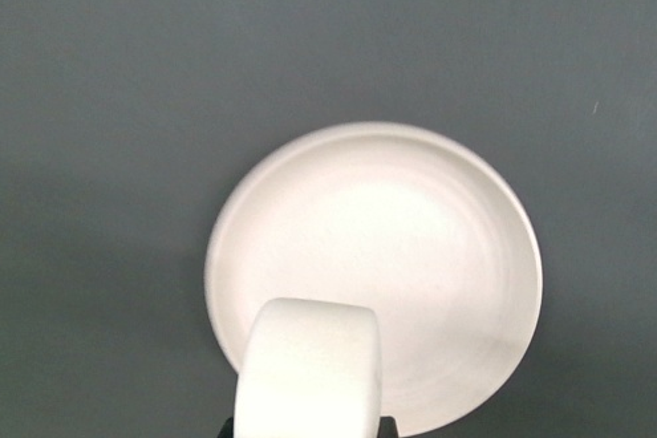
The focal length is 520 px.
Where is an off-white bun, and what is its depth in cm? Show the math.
Pixel: (309, 408)
Opposite edges: (235, 401), (380, 416)
Size in the image = √((380 - 235)² + (416 - 401)²) = 146 px
Actual size ≈ 3.8 cm
Depth = focal length × actual size / size in the image = 520 × 3.8 / 146 = 13.5 cm
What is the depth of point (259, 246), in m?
0.316
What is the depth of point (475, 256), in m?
0.317
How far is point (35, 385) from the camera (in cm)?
36.8
